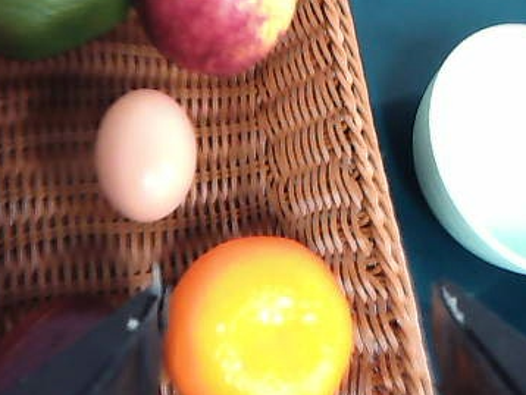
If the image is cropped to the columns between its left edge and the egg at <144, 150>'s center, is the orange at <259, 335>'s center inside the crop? No.
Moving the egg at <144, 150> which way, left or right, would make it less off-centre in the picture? Right.
